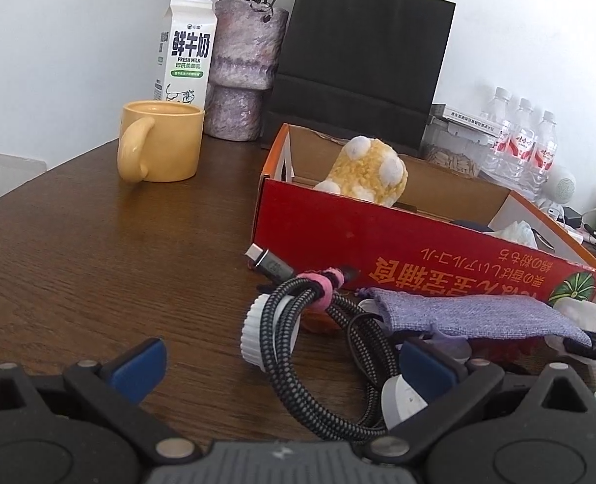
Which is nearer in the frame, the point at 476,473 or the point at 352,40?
the point at 476,473

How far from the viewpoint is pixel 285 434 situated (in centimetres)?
15.3

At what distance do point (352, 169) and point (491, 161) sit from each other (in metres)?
0.495

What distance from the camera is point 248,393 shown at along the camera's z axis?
170 mm

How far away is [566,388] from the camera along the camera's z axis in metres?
0.072

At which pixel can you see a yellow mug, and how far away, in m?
(161,142), 0.354 m

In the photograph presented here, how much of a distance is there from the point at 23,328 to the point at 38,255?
78 mm

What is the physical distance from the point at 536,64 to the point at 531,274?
1.956 ft

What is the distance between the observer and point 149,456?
54 mm

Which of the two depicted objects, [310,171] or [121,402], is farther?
[310,171]

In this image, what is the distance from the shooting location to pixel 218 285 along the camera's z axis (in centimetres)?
24.3

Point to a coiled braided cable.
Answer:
[296,340]

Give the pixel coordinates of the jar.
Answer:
(595, 318)

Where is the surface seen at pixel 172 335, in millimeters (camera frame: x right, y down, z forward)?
(-70, 52, 192)

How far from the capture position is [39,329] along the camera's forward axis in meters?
0.164

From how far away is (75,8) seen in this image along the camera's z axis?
587 mm

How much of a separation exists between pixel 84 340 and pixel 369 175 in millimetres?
226

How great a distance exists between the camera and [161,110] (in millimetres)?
411

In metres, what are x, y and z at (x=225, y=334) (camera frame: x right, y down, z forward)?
(-0.042, 0.053, 0.204)

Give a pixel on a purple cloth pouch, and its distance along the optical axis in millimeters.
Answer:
(473, 316), 194 millimeters

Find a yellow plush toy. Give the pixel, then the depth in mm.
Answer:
[367, 174], 275 mm

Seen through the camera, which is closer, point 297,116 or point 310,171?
point 310,171
